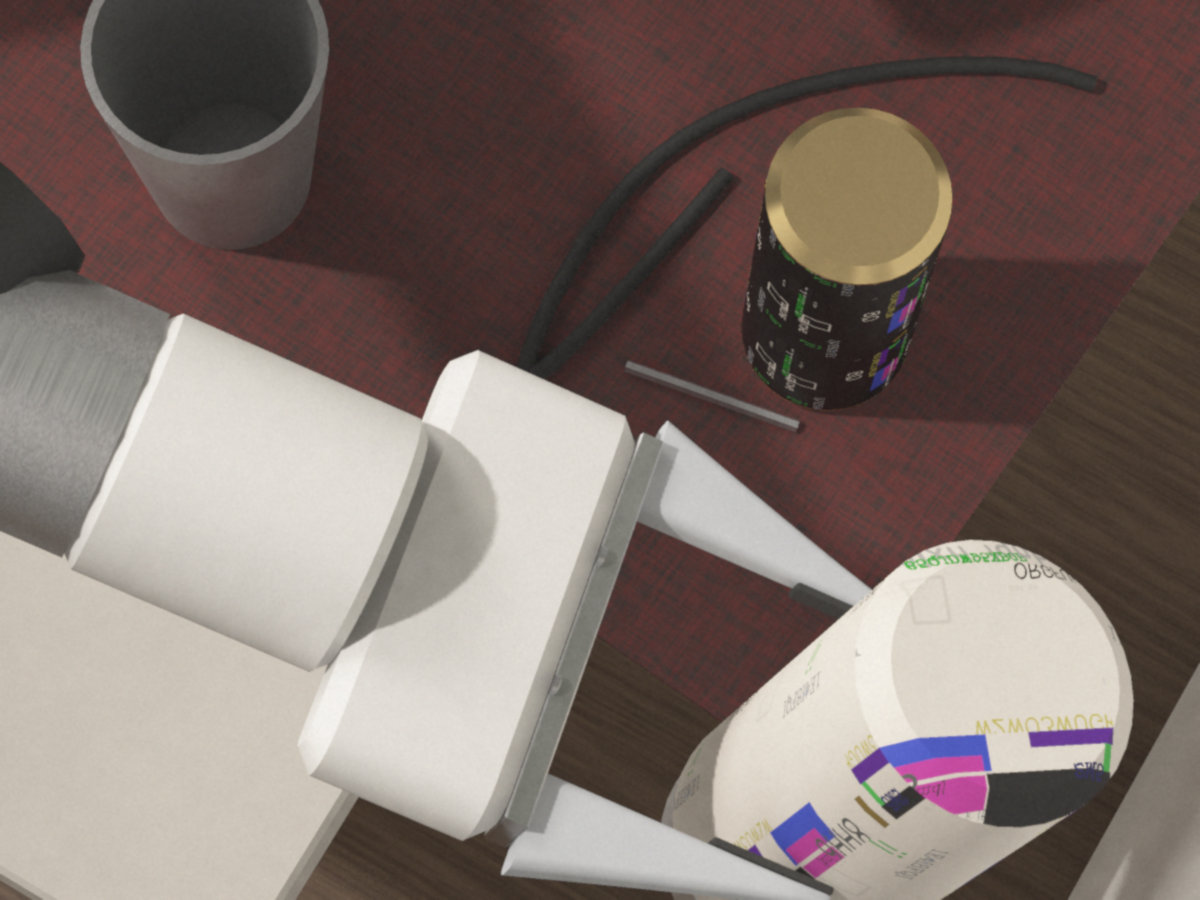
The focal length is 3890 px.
The can at (843, 256) is at a depth of 43.1 inches.
Out of the point at (125, 61) and the point at (1043, 782), closest to the camera is the point at (1043, 782).
The picture puts the cup at (213, 106) at a depth of 48.8 inches.
From the viewpoint of this photo, the point at (909, 741) is 32.9 inches away.
From the lens, the point at (273, 20) is about 46.3 inches away.
From the viewpoint of this photo, the point at (778, 655) is 47.2 inches away.
